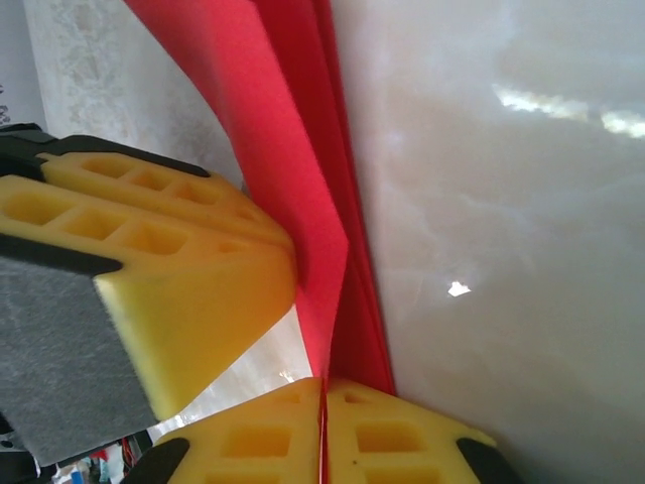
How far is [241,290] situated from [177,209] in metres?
0.026

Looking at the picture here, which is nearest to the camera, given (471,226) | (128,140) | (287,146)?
(471,226)

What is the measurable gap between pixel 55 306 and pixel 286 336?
61 mm

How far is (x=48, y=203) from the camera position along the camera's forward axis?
77 millimetres

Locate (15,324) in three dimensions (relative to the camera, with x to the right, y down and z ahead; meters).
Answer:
(-0.049, 0.012, 0.063)

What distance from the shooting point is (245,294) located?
80 millimetres

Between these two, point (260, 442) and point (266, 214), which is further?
point (266, 214)

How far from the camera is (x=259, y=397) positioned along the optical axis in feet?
0.259

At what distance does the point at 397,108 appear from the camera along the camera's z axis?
66mm

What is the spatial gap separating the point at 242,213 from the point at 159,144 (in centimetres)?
8.7

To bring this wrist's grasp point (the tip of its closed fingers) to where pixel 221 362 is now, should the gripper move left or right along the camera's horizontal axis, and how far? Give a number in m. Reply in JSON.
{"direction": "left", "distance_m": 0.021}

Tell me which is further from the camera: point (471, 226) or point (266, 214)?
point (266, 214)

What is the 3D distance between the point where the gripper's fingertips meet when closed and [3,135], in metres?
0.101

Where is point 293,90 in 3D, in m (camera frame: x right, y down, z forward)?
(-0.006, -0.030, 0.075)

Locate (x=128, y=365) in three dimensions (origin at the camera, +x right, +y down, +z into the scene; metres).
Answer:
(-0.033, 0.020, 0.067)

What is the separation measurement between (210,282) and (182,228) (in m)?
0.015

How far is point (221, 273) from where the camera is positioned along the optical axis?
7.5 centimetres

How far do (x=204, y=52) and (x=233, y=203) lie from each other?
3.9cm

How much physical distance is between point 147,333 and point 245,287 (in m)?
0.020

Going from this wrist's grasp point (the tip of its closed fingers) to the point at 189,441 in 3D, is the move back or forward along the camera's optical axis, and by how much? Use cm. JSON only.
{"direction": "back", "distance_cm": 3.0}

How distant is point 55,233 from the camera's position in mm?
68

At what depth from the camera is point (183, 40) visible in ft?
0.358

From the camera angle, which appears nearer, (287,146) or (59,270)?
(59,270)

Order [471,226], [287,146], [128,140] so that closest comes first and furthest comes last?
[471,226] < [287,146] < [128,140]

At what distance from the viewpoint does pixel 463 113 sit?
57 millimetres

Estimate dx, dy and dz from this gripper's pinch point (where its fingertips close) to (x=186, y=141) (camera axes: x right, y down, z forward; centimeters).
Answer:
(-4.9, -7.2, 4.6)

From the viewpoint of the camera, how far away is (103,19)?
0.631ft
